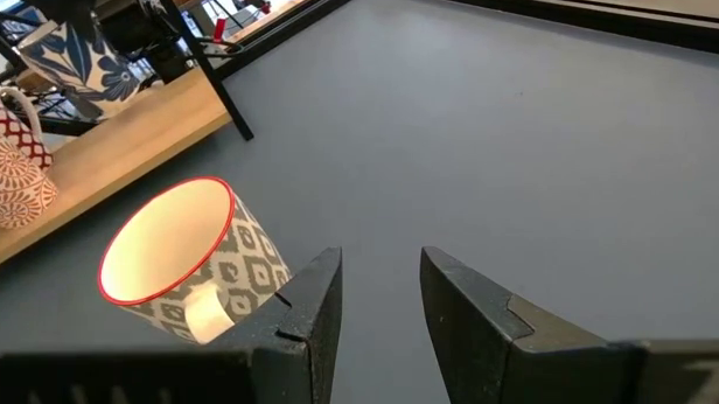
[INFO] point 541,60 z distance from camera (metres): 0.371
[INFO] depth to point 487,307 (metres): 0.070
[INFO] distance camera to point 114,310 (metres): 0.326
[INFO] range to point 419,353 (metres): 0.225
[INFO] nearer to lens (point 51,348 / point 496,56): point 51,348
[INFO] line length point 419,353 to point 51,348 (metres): 0.309
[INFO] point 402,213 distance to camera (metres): 0.299
